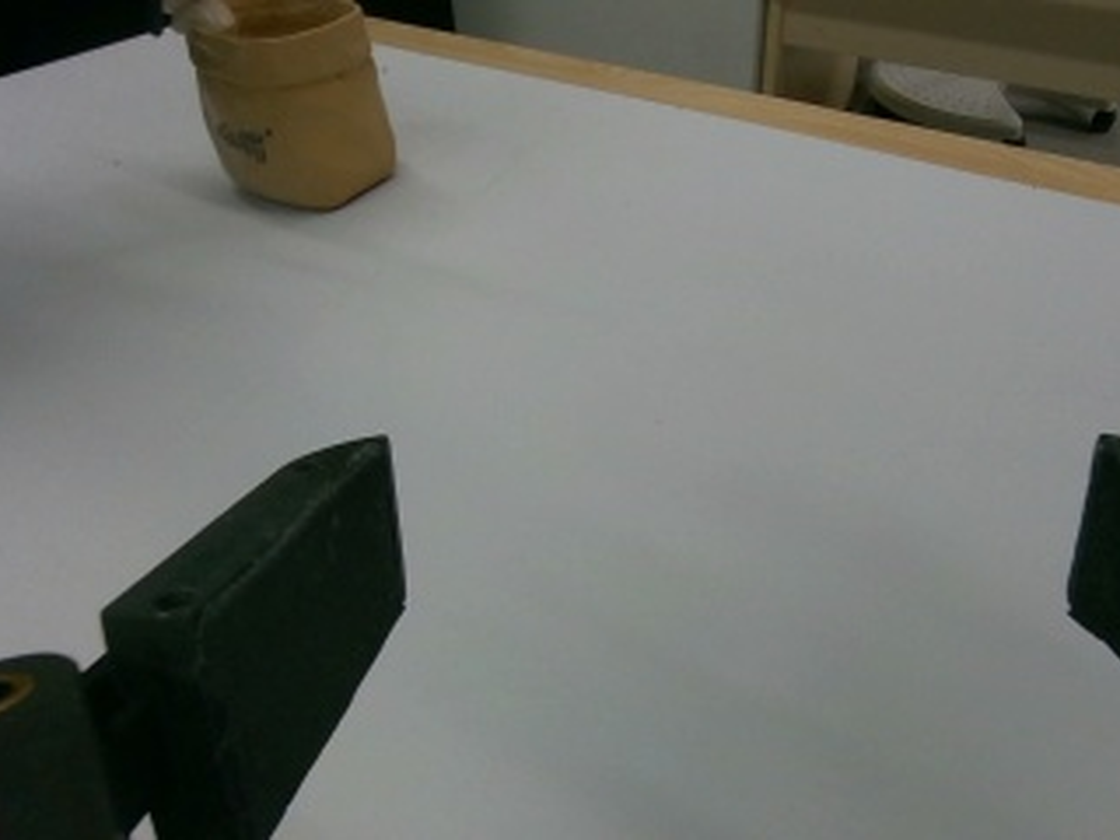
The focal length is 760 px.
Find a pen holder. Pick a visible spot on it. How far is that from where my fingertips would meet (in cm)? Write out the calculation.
Where the fingertips would meet: at (727, 463), depth ≈ 11.2 cm
Pen holder: at (288, 78), depth ≈ 31.4 cm
Forward = object depth − fingertip depth = 31.4 − 11.2 = 20.2 cm
Right of the fingertips ≈ -16.6 cm
Down from the fingertips ≈ -14.8 cm
Total distance = √(forward² + right² + down²) = √(20.2² + (-16.6)² + (-14.8)²) = 30.0 cm
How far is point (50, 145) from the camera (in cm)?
41.0
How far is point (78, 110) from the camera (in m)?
0.447
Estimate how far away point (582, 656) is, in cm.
18.9
